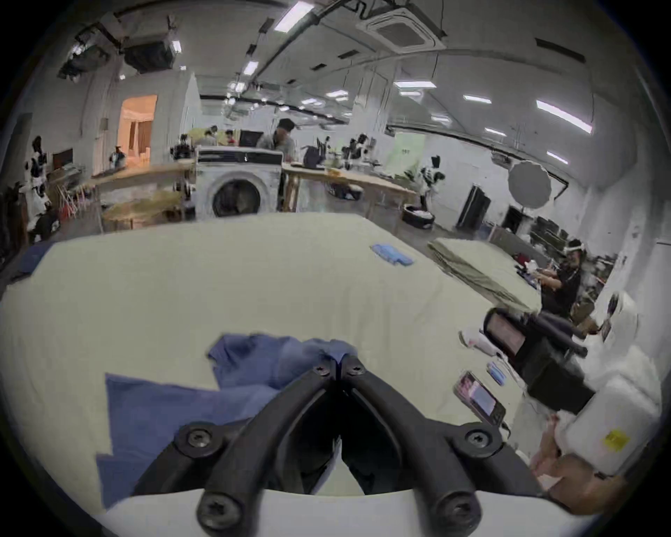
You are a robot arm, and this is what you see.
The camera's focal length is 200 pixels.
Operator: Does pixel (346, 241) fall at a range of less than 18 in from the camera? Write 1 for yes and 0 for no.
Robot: 0
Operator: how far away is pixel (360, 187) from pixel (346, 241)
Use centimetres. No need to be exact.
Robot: Looks like 391 cm.
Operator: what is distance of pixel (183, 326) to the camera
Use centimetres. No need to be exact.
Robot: Pixel (183, 326) sits about 29 cm away.
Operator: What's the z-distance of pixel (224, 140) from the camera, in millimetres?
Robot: About 4149 mm from the camera.
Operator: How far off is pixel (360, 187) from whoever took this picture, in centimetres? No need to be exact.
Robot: The camera is 424 cm from pixel (360, 187).
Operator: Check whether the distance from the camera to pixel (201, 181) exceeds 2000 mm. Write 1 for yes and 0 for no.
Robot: 0
